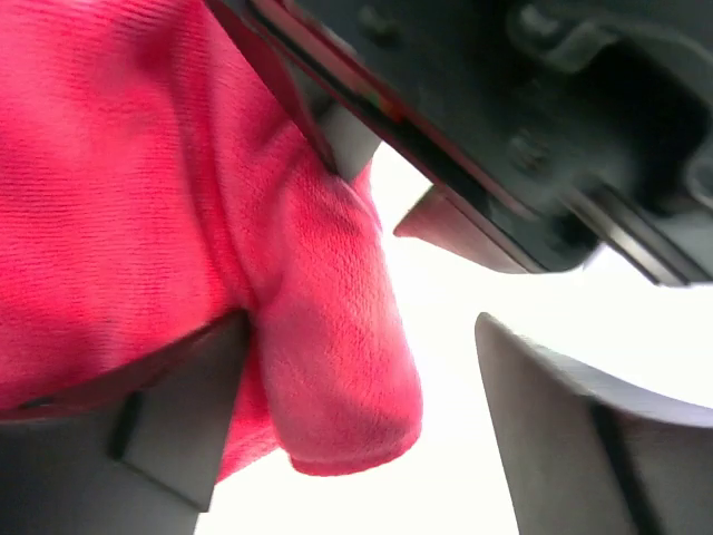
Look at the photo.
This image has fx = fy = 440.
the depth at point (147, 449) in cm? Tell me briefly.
Somewhere near 8 cm.
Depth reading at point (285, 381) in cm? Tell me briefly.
Estimated at 14 cm.
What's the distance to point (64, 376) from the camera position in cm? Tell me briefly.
Looks like 11 cm.
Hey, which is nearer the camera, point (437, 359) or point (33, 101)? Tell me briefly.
Point (33, 101), it seems.
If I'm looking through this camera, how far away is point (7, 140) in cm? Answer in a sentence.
I'd say 10 cm.
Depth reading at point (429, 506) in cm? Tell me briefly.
Approximately 29 cm.
